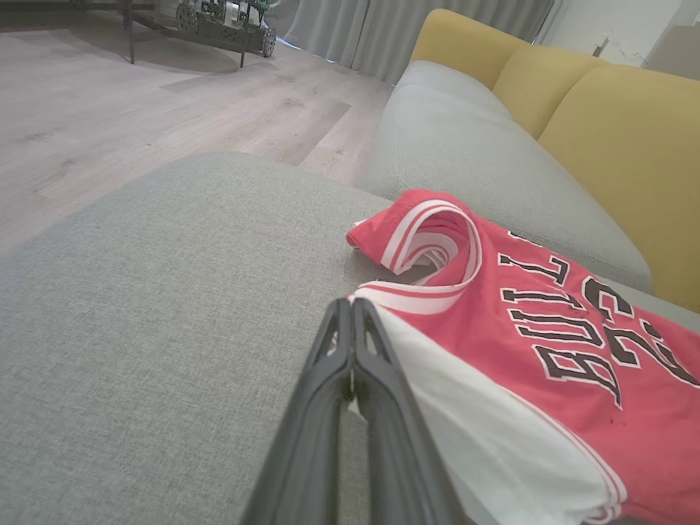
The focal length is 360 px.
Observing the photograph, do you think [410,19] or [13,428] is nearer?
[13,428]

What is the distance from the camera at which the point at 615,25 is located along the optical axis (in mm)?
1674

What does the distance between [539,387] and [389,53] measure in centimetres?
348.3

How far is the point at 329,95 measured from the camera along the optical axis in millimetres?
2207

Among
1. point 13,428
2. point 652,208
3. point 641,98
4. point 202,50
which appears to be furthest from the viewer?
point 202,50

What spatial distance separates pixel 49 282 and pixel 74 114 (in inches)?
50.32

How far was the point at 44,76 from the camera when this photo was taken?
127.2cm

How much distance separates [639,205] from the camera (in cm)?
78.3

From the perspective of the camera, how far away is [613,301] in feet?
0.937

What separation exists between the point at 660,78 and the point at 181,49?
2304 mm

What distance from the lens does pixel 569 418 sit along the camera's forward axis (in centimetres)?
19.5

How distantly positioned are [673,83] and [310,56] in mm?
2777

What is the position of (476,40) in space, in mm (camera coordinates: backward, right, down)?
(-2250, 820, -1446)

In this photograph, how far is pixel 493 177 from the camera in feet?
2.194

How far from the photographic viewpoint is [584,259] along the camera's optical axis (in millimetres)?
605

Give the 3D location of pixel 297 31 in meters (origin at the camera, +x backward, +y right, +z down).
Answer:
(-3.149, -0.482, -2.109)

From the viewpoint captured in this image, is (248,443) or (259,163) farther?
(259,163)

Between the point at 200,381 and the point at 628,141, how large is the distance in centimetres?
113.3

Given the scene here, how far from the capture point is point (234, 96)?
1.676 meters

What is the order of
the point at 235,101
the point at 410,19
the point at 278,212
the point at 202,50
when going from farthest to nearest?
the point at 410,19
the point at 202,50
the point at 235,101
the point at 278,212

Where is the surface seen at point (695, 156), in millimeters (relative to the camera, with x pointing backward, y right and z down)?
(-689, 699, -215)

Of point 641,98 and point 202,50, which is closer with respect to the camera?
point 641,98

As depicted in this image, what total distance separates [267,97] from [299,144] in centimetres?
54.3
